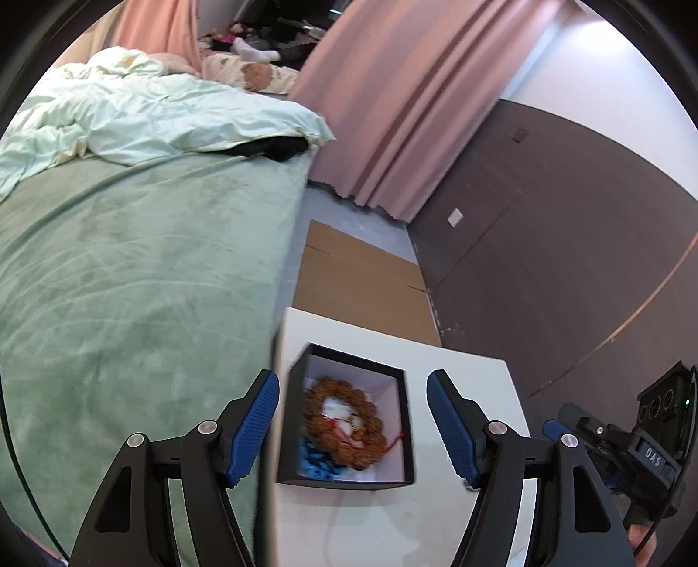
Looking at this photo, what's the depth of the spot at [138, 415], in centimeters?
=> 15.6 cm
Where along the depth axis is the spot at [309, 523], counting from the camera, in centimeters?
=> 17.0 cm
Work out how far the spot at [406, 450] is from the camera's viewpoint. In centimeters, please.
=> 20.8 cm
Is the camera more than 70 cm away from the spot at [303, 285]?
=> yes
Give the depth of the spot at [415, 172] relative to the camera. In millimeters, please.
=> 1470 mm
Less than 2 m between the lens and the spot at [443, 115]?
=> yes
